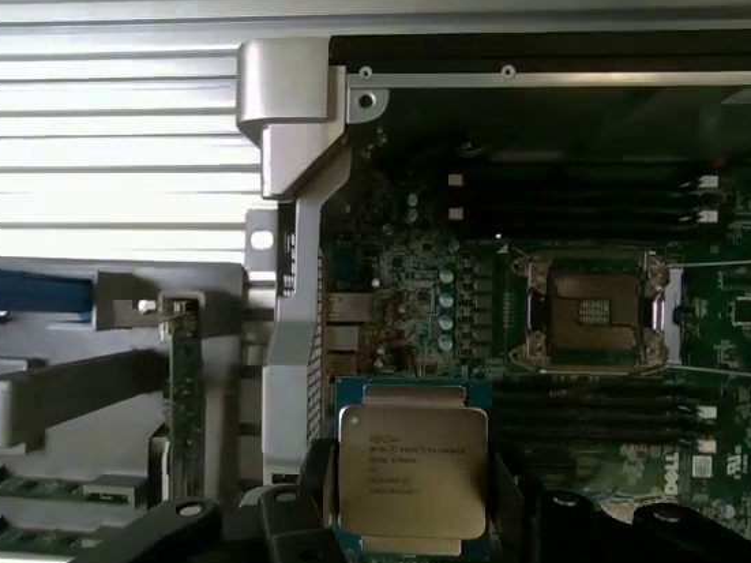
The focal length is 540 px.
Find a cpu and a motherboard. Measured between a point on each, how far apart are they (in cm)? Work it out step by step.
Cpu: at (412, 464), depth ≈ 13.7 cm
Motherboard: at (665, 457), depth ≈ 33.1 cm
Difference in the image plane ≈ 18.1 cm
Depth difference = 33.1 - 13.7 = 19.4 cm
Distance = √(difference in the image plane² + depth difference²) = √(18.1² + 19.4²) = 26.5 cm
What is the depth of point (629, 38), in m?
0.183
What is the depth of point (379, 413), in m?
0.138
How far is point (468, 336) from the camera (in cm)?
33.7
